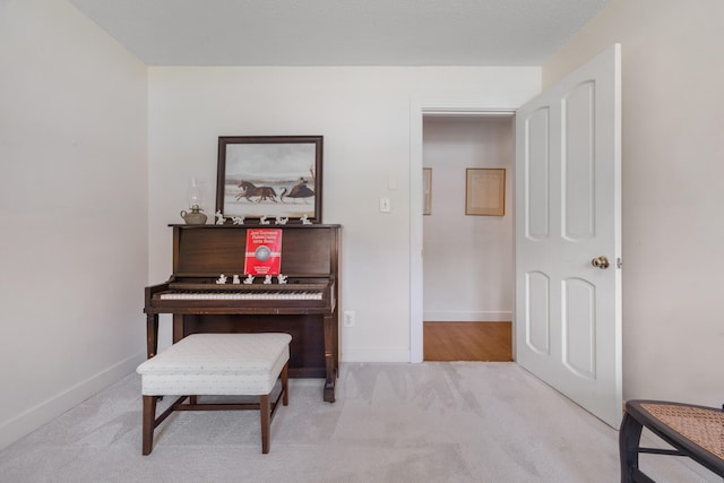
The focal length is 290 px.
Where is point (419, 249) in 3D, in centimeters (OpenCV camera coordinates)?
(45, 6, 230)

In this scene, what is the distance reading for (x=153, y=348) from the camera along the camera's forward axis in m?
1.73

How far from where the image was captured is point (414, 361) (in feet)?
7.47

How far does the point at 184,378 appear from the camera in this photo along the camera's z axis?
1.29 metres

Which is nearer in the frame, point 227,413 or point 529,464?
point 529,464

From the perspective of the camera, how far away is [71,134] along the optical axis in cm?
172

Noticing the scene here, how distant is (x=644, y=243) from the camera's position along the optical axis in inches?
58.6

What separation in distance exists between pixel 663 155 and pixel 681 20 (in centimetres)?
59

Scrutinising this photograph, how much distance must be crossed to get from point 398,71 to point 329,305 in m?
1.87

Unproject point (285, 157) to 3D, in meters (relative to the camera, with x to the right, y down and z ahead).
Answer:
(-0.58, -0.64, 2.24)

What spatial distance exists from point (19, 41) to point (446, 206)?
11.3ft

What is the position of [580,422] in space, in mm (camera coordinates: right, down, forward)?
(1165, 963, 1562)

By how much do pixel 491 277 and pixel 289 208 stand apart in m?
2.53

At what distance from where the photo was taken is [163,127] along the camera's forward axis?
7.56 ft

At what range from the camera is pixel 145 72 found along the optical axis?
228 centimetres

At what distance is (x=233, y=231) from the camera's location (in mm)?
1989

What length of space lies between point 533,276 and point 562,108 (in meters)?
1.10

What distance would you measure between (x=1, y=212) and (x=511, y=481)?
259 cm

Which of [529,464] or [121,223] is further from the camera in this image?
[121,223]

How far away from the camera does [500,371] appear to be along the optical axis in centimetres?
215

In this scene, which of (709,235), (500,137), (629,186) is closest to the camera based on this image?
(709,235)

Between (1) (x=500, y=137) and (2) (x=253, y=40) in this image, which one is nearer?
(2) (x=253, y=40)

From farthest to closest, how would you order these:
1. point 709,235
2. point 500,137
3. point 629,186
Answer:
point 500,137 → point 629,186 → point 709,235
